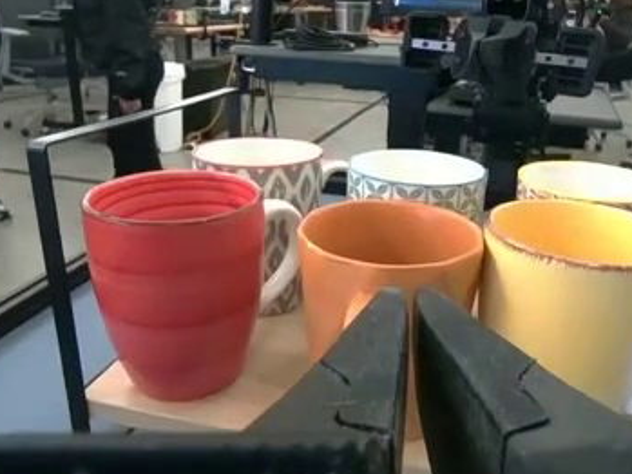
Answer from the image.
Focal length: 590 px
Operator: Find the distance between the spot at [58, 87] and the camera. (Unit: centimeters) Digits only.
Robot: 474.8
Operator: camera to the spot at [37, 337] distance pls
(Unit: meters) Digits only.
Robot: 0.445
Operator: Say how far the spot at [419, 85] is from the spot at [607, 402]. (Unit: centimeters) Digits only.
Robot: 92.8
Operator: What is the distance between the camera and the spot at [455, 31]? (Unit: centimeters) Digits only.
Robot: 55.4
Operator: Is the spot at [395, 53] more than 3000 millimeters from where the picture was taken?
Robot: No
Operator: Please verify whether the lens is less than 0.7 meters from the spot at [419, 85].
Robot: No
